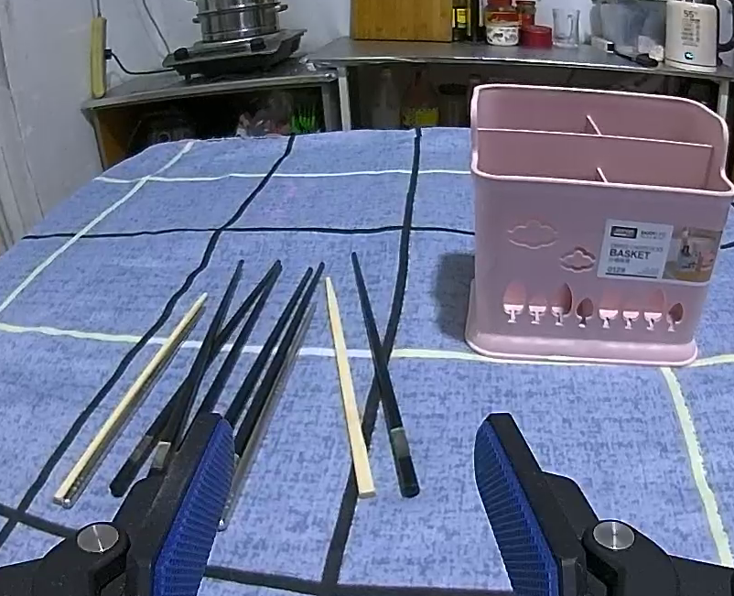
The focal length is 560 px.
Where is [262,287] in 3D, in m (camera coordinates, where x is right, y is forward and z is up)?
(-0.077, 0.409, 0.007)

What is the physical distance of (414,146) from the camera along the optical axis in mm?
661

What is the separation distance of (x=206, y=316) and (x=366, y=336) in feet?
0.386

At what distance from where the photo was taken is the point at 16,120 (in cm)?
117.8

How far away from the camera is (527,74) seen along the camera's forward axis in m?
1.577

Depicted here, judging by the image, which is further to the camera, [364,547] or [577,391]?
[577,391]

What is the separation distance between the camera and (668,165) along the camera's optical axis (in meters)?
0.291

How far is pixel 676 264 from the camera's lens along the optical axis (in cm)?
27.4

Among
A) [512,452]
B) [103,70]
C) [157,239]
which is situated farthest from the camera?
[103,70]

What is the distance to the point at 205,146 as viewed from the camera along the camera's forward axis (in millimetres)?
738

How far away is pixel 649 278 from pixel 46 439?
35.2 cm

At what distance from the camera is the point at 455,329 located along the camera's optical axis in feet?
1.154

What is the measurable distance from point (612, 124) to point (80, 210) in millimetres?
544

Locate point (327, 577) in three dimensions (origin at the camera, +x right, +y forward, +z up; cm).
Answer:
(-1.6, 20.9, -11.4)

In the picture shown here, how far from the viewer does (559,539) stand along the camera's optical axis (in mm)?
75

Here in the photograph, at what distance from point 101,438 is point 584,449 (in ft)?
0.829

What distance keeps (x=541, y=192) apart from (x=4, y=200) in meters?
1.443

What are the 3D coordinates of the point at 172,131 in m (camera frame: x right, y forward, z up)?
(-0.580, 1.563, 0.497)

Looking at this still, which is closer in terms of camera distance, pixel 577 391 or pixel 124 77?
pixel 577 391

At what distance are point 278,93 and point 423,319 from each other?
1227 mm

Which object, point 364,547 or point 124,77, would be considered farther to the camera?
point 124,77

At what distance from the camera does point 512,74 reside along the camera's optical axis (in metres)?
1.579

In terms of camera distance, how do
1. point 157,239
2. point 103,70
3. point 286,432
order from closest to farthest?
point 286,432
point 157,239
point 103,70
